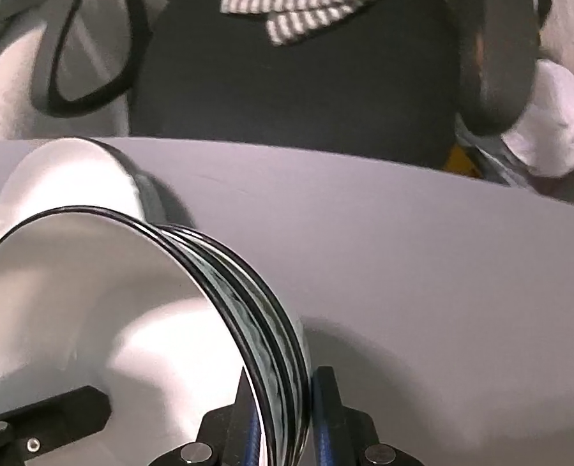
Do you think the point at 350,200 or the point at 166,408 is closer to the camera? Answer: The point at 166,408
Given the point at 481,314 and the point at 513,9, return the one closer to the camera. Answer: The point at 481,314
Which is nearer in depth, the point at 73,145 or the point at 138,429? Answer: The point at 138,429
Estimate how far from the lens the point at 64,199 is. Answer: About 24.9 centimetres
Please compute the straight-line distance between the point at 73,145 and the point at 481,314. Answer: About 27.8 centimetres
